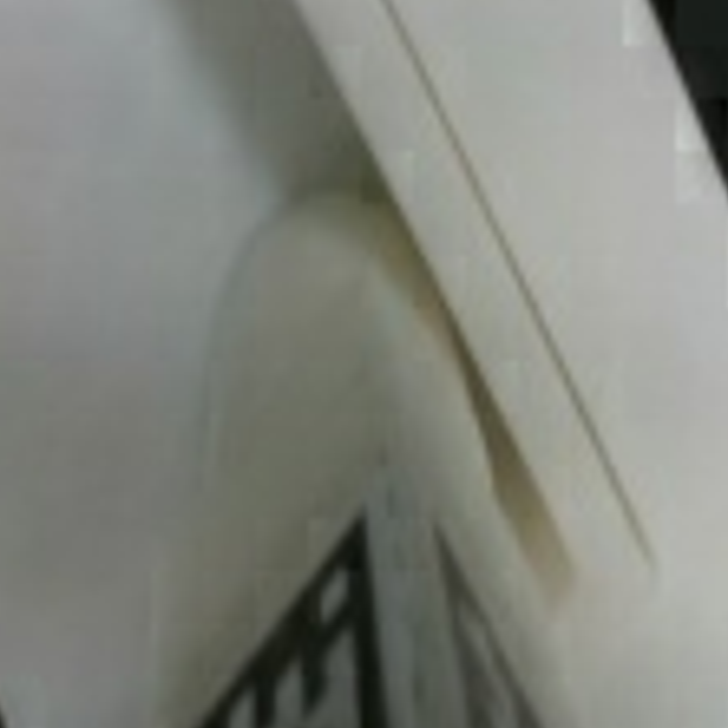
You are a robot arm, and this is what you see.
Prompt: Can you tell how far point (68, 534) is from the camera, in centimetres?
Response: 14.6cm.

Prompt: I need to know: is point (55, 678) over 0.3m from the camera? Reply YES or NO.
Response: NO.

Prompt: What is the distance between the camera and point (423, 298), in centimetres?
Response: 11.5cm.

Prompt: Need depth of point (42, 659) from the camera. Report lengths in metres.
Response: 0.151m.

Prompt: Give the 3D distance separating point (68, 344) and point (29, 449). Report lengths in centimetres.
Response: 1.1cm.

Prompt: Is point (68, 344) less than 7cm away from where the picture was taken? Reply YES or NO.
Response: NO.

